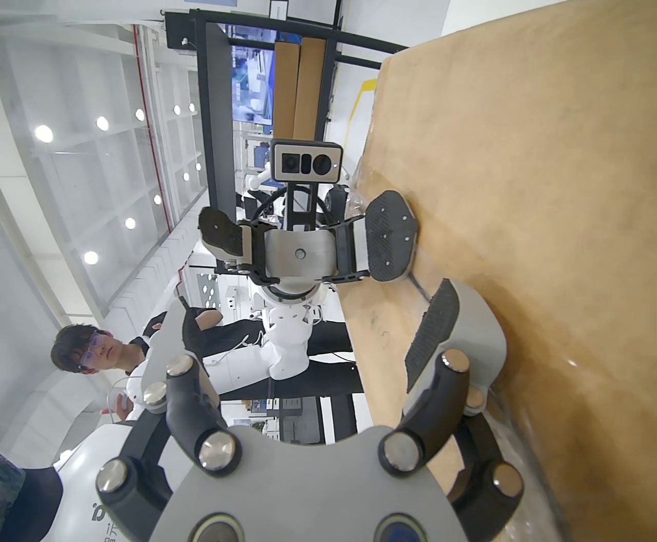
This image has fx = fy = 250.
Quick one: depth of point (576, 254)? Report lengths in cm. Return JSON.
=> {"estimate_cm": 7.0}
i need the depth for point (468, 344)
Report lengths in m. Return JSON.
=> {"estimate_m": 0.077}
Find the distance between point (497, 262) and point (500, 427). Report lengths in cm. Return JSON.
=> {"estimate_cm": 6.4}
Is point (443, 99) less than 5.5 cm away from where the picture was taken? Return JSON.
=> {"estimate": false}
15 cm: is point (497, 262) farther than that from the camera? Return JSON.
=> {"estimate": false}
